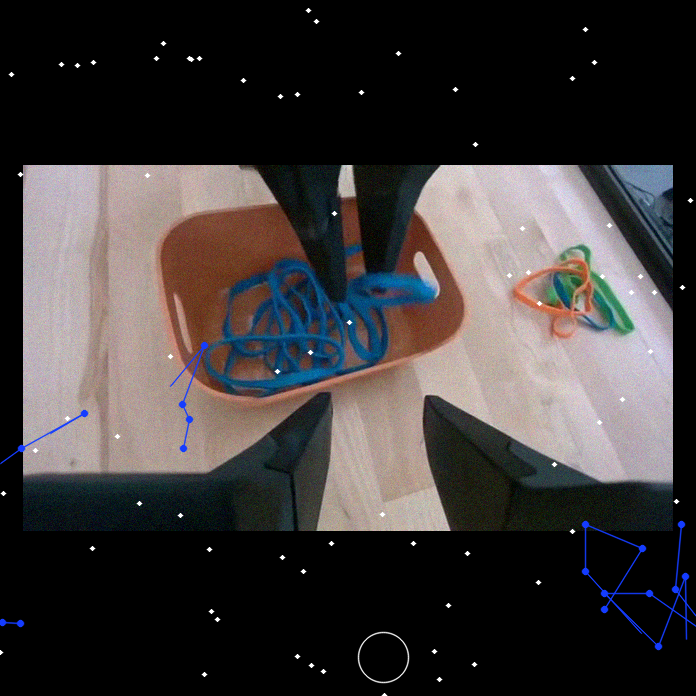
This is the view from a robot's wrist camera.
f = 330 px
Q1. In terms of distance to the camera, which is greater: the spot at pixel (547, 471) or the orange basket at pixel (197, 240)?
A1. orange basket at pixel (197, 240)

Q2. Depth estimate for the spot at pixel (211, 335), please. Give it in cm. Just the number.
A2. 20.3

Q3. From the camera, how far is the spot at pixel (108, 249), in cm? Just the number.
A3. 21.4

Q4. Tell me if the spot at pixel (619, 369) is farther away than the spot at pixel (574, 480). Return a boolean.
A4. true

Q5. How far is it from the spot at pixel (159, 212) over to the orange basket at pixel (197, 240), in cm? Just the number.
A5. 8.9

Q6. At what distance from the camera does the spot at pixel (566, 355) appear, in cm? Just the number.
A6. 27.2

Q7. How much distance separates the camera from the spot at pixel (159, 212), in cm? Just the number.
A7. 23.4

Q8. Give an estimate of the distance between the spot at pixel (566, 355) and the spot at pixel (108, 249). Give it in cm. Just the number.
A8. 35.1

